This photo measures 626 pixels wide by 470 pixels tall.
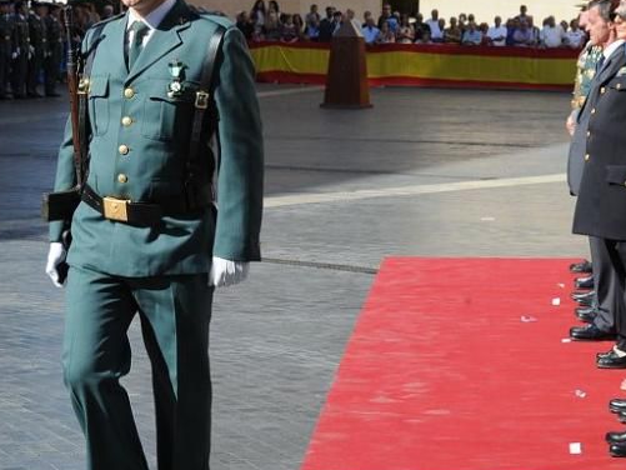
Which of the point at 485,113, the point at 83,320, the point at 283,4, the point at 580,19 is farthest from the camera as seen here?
the point at 283,4

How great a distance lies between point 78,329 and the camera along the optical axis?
5.61 metres

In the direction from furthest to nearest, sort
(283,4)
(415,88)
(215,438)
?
(283,4)
(415,88)
(215,438)

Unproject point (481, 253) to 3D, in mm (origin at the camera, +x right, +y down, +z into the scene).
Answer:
(1232, 132, 13853)

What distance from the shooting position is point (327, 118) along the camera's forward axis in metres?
30.6

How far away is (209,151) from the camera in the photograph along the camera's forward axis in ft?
18.8

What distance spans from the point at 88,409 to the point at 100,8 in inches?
1797

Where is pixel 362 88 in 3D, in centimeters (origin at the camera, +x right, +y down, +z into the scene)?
(90, -263, 3394)

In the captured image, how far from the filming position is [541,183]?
19.8 metres

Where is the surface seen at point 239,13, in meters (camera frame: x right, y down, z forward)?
(-1.99, -5.98, 50.93)

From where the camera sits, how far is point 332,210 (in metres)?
16.5

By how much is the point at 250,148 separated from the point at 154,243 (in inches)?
16.1

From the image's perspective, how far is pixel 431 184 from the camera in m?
19.3

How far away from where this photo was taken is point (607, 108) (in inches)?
313

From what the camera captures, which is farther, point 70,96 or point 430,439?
point 430,439

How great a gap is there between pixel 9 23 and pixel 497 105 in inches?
372

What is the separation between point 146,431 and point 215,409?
56 cm

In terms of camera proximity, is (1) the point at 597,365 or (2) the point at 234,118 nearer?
(2) the point at 234,118

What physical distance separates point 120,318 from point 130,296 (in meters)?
0.08

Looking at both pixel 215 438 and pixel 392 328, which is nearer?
pixel 215 438

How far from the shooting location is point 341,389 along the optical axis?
8.64 m

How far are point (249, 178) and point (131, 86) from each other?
446mm

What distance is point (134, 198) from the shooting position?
5593 mm
